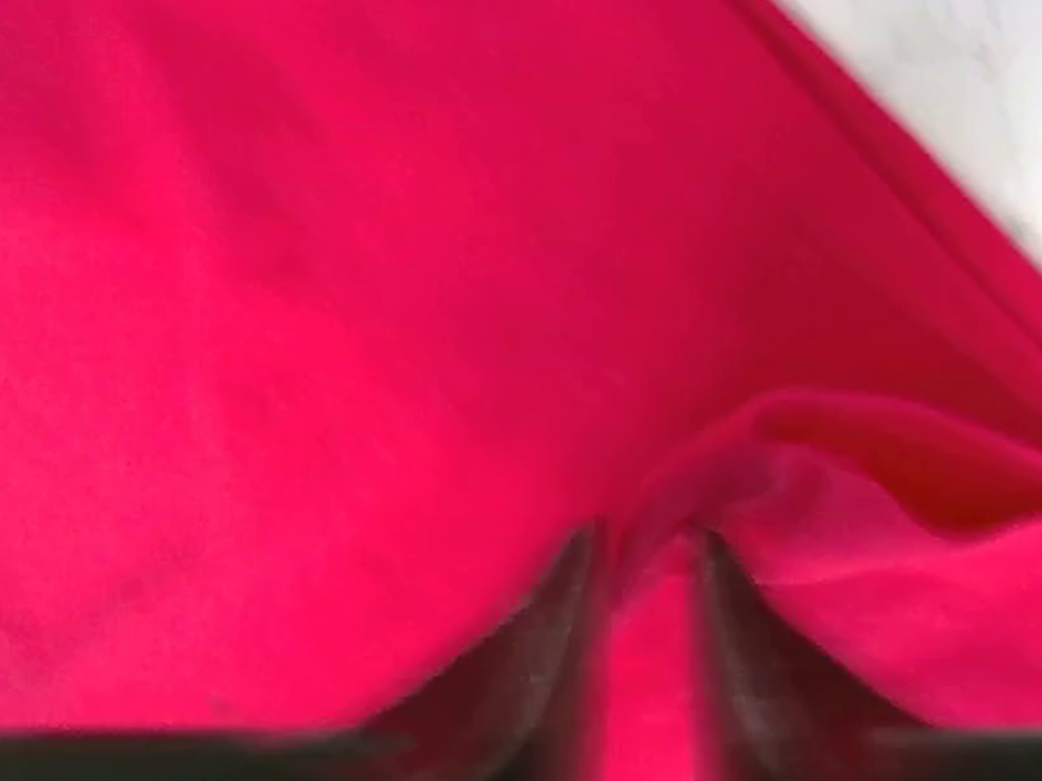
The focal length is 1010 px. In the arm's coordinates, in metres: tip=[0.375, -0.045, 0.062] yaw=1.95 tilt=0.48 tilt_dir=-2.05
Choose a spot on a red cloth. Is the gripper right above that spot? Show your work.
Red cloth: at (352, 211)
Where the gripper would land: (728, 407)
Offset right in the image ≈ -0.076 m
Offset up in the image ≈ 0.031 m
Image right, in the arm's axes = (cos(yaw), sin(yaw)) = (cos(1.95), sin(1.95)) = (-0.370, 0.929)
Image up, in the arm's axes = (-sin(yaw), cos(yaw)) = (-0.929, -0.370)
Move = offset right × image right + offset up × image up = -0.076 × (-0.370, 0.929) + 0.031 × (-0.929, -0.370) = (-0.001, -0.082) m
Target = tip + move = (0.375, -0.045) + (-0.001, -0.082) = (0.374, -0.127) m
Distance to move = √((-0.001)² + (-0.082)²) = 0.082 m
Lined up (within 0.02 m)? 0.082 ≥ 0.02, so no
